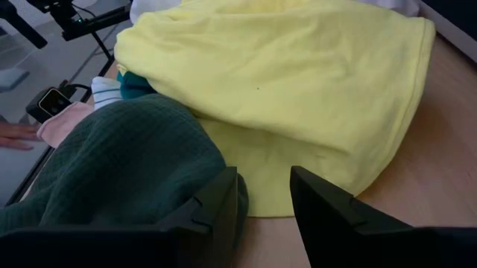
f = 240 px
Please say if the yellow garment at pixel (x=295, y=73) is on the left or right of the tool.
right

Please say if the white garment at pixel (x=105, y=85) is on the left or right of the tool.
left

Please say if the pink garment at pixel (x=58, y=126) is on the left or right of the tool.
left

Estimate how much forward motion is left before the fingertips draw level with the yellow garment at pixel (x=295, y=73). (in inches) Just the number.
4.4

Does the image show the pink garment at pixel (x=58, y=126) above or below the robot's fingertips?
above

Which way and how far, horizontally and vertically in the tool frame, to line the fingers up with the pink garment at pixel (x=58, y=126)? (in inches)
left: 10.9 and down: 2.1

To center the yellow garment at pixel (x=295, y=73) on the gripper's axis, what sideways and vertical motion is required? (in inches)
right: 1.4 and up: 1.3

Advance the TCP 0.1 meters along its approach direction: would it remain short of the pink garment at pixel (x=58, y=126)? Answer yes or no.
yes

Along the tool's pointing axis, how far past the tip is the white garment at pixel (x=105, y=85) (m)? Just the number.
0.232

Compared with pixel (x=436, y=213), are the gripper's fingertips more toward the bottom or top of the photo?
top

